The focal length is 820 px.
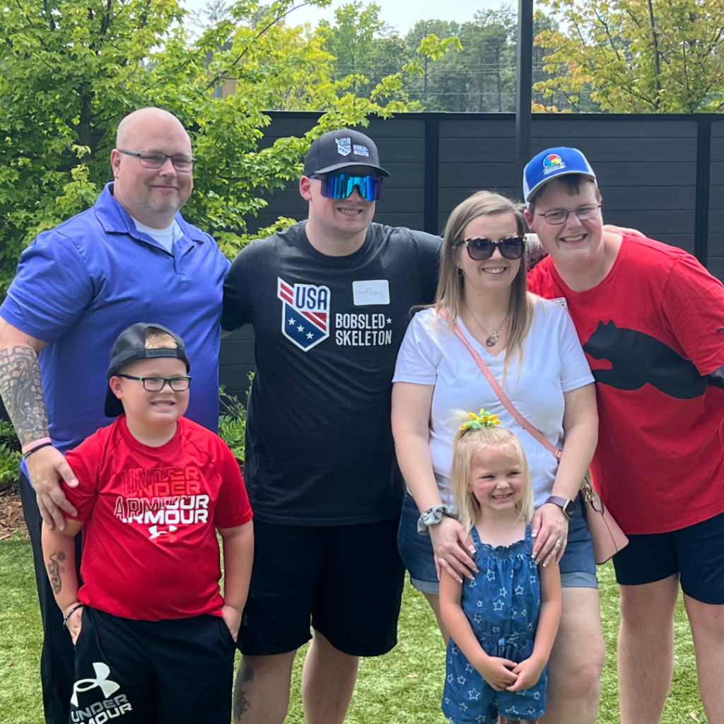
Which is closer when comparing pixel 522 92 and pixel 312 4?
pixel 522 92

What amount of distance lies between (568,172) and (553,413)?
765mm

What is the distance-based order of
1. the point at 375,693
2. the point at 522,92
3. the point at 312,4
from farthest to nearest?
the point at 312,4, the point at 522,92, the point at 375,693

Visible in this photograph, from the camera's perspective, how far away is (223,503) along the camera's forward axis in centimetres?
248

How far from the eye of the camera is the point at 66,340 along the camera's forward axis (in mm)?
2637

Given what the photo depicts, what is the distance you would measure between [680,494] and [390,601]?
107cm

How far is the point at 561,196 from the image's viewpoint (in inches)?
104

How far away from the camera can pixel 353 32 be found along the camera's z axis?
49.2 m

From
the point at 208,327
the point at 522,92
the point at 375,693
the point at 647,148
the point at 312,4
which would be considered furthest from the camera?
the point at 647,148

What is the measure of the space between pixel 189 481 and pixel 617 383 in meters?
1.39

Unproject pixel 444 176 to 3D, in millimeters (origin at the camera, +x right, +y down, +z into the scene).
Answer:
(894, -2014, 8953)

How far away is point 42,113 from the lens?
6332 millimetres

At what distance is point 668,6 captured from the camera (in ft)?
47.9

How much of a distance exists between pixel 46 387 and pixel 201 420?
0.51 m

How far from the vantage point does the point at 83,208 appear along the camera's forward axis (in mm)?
6238

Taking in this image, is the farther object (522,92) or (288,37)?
(288,37)

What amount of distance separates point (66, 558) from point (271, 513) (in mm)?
689

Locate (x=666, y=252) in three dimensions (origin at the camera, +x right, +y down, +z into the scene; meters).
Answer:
(0.99, -0.36, 2.69)

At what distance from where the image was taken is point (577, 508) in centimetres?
260

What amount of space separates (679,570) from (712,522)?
23 centimetres

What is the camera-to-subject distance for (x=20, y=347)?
2.53m

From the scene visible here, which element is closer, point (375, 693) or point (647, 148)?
point (375, 693)

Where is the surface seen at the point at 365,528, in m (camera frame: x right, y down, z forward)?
(0.01, 0.58, 2.85)
